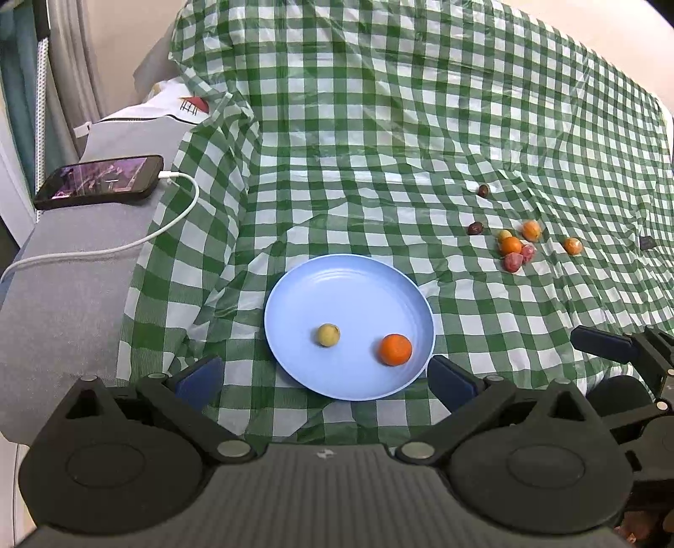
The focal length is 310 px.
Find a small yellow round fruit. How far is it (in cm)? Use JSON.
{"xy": [328, 334], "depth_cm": 33.9}
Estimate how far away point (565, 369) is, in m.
0.332
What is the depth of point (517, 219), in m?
0.543
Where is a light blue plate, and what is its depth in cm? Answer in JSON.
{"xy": [359, 294], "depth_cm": 39.9}
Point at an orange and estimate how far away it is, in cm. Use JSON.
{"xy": [394, 347], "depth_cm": 33.1}
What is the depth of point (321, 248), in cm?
45.5
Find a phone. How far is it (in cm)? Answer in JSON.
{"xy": [116, 179], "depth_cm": 26.7}
